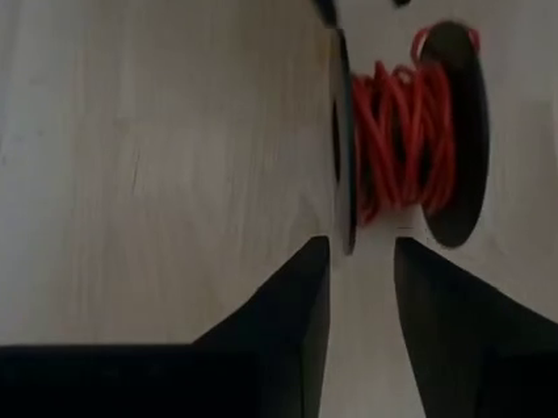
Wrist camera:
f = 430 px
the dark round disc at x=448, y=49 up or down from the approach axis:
up
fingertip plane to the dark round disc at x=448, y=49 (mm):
27
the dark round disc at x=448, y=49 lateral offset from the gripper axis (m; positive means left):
-0.024
